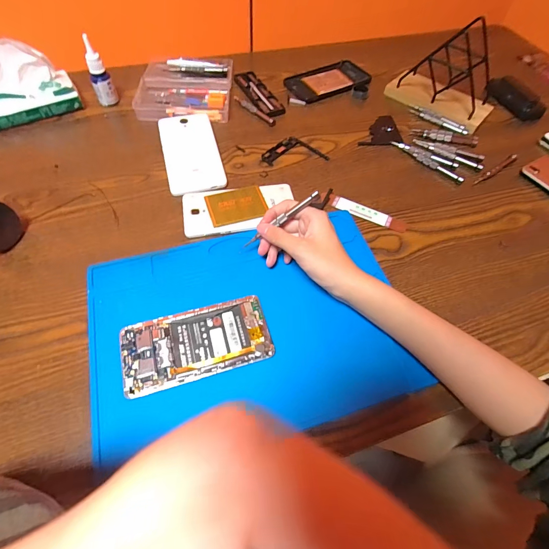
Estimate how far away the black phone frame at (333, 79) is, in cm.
59.5
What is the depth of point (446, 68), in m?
0.489
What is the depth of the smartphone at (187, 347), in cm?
32.4
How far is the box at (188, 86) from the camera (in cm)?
55.2
